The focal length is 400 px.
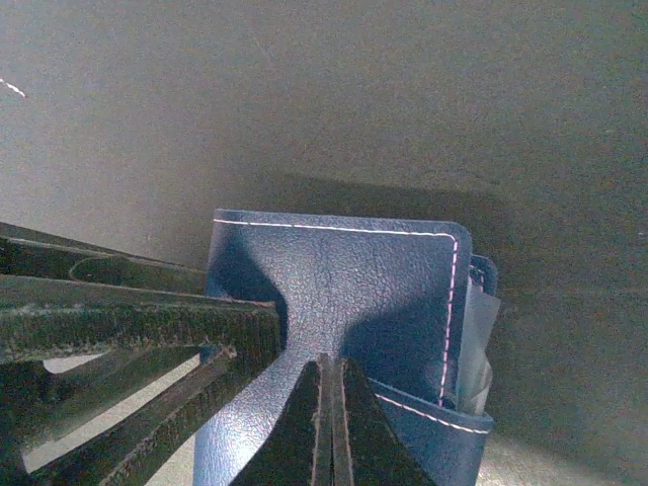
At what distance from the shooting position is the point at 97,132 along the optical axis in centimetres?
15.4

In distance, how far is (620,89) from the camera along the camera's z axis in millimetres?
93

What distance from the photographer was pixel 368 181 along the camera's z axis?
0.378 ft

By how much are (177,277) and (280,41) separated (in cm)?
8.0

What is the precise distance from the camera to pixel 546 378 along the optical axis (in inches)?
3.90

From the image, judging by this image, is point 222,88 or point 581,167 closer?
point 581,167

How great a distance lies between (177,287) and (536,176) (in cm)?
10.2

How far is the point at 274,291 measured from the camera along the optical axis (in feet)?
0.359

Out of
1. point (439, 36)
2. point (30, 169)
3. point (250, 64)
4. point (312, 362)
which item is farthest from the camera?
point (30, 169)

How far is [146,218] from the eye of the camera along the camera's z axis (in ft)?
0.478

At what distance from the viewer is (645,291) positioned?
0.091m

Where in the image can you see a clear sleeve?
(476, 334)

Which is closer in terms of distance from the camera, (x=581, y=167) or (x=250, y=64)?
(x=581, y=167)

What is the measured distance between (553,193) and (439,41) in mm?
51

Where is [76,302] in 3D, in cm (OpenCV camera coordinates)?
(-4.5, 1.1, 7.2)

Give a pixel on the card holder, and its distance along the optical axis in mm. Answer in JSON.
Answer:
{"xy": [344, 294], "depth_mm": 100}

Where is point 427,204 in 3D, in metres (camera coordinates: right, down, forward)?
(0.030, -0.011, 0.109)

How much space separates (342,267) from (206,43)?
9.4cm

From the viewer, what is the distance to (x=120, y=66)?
14.9 cm
